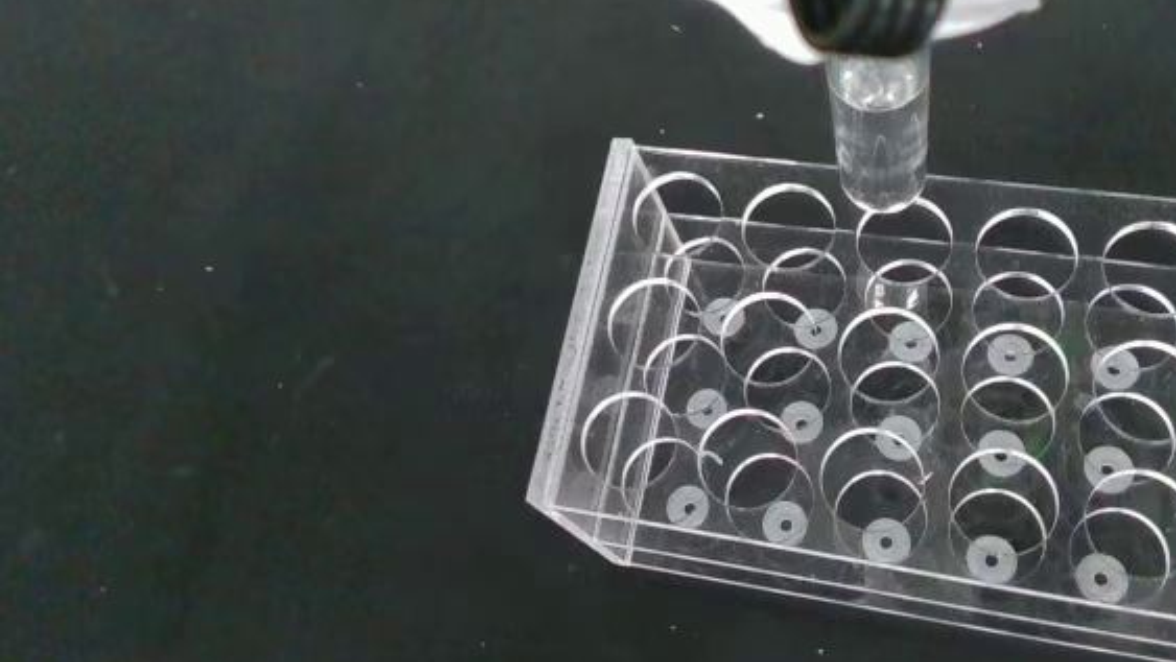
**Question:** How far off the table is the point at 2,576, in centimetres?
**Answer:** 0.0 centimeters.

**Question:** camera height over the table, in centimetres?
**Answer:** 31.3 centimeters.

